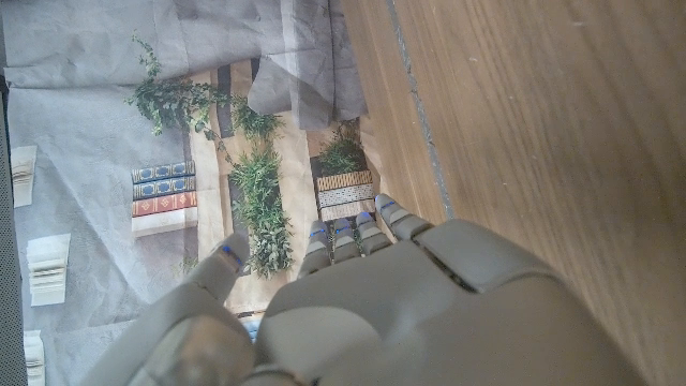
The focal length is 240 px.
Operator: Is the spot at pixel (238, 131) in excess of 110 cm from the lens? Answer yes or no.
Robot: No.
Operator: Less than 20 cm from the camera: is that where the spot at pixel (571, 121) is? Answer yes or no.
Robot: Yes.
Operator: Quick one: depth of the spot at pixel (328, 41), in centimeters?
Robot: Around 57.0 cm.
Operator: depth from camera for the spot at pixel (373, 171)
(in centimeters)
Robot: It's roughly 52.7 cm from the lens.
